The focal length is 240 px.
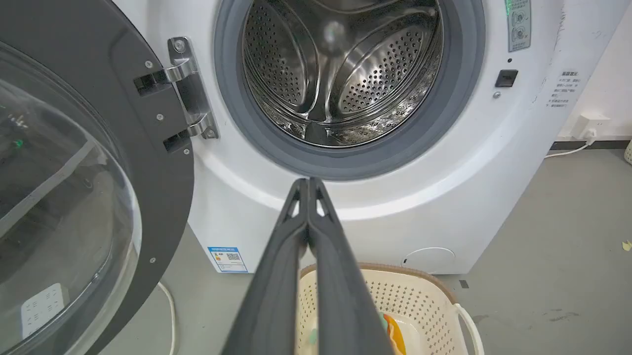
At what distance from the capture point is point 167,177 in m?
0.308

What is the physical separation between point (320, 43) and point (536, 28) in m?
0.477

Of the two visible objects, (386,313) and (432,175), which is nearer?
(432,175)

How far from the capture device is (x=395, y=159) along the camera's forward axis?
1.259 feet

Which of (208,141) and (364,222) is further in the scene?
(364,222)

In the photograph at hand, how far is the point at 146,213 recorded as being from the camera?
11.62 inches

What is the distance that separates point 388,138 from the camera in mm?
424

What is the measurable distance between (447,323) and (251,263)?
0.414 metres

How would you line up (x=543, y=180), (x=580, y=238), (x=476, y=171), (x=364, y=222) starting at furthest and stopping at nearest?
(x=543, y=180) > (x=580, y=238) > (x=364, y=222) > (x=476, y=171)

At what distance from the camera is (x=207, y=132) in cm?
36.5

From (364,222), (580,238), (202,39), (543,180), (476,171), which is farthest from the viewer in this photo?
(543,180)

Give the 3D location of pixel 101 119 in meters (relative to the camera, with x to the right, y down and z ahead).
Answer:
(-0.209, -0.052, 0.233)

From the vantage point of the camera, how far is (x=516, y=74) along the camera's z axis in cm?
29.4

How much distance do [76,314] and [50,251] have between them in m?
0.076

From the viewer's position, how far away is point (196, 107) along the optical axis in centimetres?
34.1

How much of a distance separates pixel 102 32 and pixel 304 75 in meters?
0.519

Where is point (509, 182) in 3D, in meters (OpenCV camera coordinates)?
(0.316, 0.017, 0.379)

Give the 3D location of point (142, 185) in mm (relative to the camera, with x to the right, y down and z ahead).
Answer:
(-201, 15, 282)

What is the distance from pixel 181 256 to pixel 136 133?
21.10 inches

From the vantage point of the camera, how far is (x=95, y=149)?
0.233 metres

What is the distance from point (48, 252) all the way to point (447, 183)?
0.539 meters

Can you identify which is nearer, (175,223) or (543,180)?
(175,223)

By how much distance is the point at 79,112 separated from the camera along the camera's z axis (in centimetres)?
22.1
